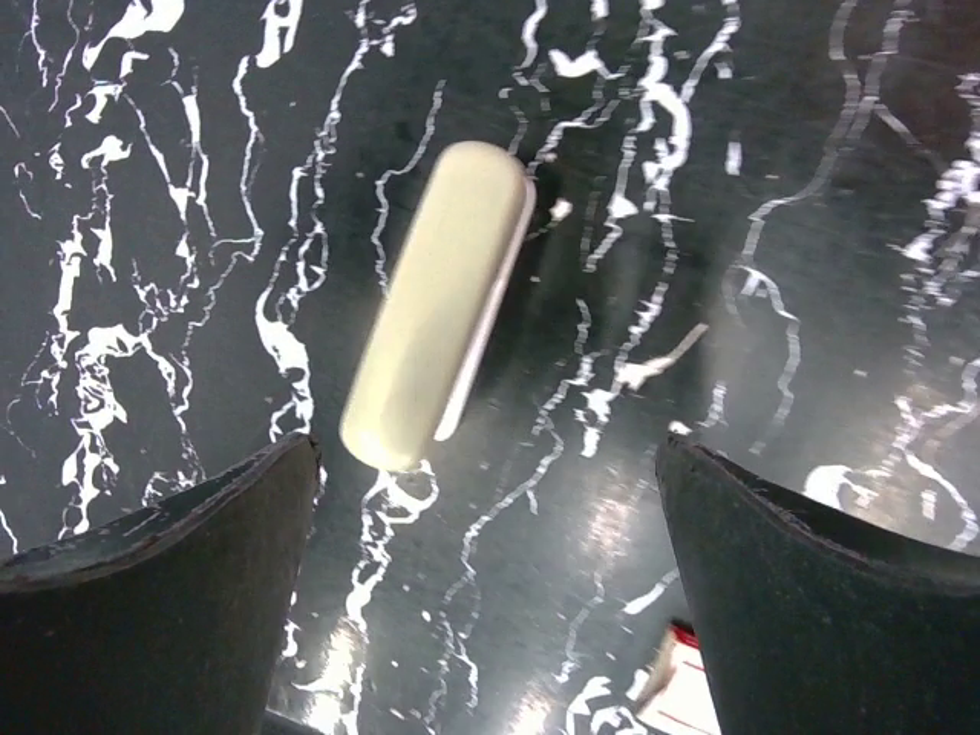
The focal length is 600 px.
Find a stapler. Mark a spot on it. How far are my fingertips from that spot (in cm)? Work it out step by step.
Where the fingertips would meet: at (488, 452), depth ≈ 14.9 cm
Stapler: at (435, 307), depth ≈ 17.8 cm
Ahead = object depth − fingertip depth = 17.8 − 14.9 = 2.9 cm
Right of the fingertips ≈ -1.6 cm
Down from the fingertips ≈ -3.9 cm
Straight-line distance = √(ahead² + right² + down²) = √(2.9² + (-1.6)² + (-3.9)²) = 5.1 cm
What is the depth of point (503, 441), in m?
0.234
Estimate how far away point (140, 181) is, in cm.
23.8
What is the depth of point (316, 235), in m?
0.230
